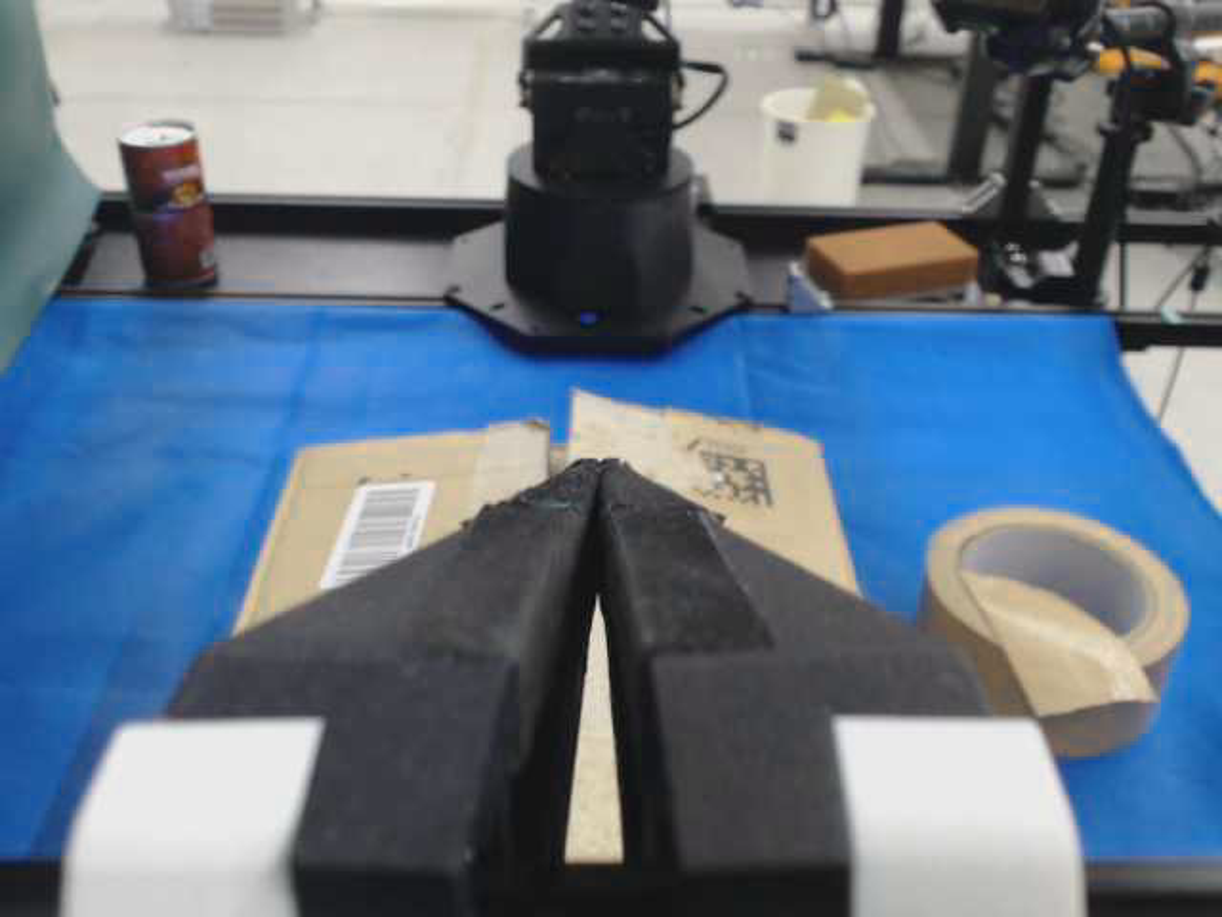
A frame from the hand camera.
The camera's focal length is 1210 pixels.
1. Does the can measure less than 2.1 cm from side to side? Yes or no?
No
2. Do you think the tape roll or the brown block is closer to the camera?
The tape roll
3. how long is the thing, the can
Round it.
11 cm
